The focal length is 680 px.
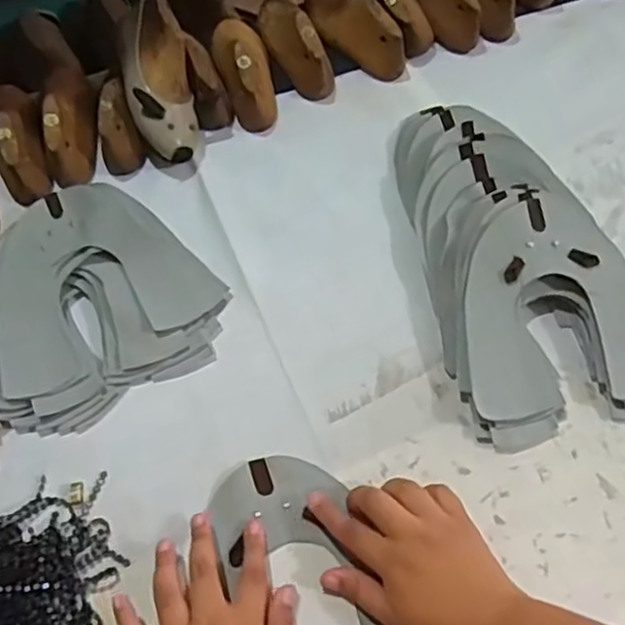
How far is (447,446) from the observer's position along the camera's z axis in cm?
49.9

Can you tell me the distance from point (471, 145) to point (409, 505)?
12.49 inches

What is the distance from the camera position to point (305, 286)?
1.859ft

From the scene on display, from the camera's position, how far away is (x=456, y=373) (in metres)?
0.516

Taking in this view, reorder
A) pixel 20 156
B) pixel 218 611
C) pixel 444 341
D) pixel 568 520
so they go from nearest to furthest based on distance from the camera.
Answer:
1. pixel 218 611
2. pixel 568 520
3. pixel 444 341
4. pixel 20 156

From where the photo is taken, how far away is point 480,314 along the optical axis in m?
0.514

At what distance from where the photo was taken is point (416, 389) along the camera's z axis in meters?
0.518

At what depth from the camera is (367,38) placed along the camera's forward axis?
650mm

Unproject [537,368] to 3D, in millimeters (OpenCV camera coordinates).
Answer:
(171, 42, 511)

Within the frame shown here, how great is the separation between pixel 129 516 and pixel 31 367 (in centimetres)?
13.8

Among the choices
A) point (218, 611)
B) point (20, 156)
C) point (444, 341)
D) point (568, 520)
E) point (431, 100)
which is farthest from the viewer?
point (431, 100)

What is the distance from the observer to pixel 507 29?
2.236ft

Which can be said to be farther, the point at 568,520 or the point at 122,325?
the point at 122,325

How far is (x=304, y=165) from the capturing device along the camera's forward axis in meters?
0.623

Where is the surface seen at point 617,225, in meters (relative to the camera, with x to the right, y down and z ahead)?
(0.268, -0.077, 0.591)

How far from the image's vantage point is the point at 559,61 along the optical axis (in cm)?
66.1

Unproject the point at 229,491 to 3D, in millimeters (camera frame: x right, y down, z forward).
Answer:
(-59, 127, 483)

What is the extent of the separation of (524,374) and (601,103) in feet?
1.001

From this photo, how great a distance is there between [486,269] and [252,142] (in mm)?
256

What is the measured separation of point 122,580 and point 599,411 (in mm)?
365

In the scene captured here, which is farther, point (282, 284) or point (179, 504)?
point (282, 284)

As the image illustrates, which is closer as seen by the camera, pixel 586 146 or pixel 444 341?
pixel 444 341

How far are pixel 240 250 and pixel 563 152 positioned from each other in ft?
1.032
